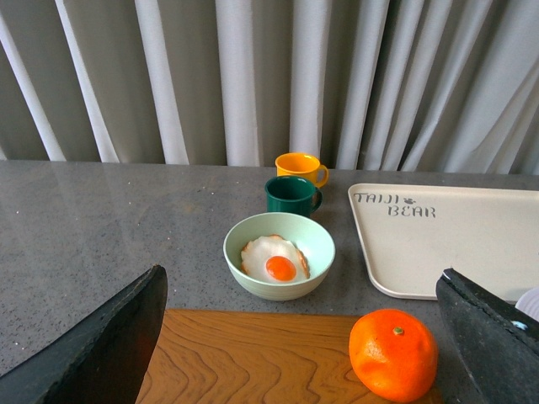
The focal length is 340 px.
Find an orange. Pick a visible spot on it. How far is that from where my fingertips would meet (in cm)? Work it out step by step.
Where the fingertips would meet: pixel (298, 277), depth ≈ 10.2 cm
Orange: pixel (393, 354), depth ≈ 26.2 cm
Ahead = object depth - fingertip depth = 26.2 - 10.2 = 16.0 cm
Right of the fingertips ≈ 8.9 cm
Down from the fingertips ≈ 9.5 cm
Total distance = √(ahead² + right² + down²) = √(16.0² + 8.9² + 9.5²) = 20.6 cm
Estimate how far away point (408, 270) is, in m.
0.429
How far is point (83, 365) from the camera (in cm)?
6.3
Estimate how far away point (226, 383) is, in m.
0.292
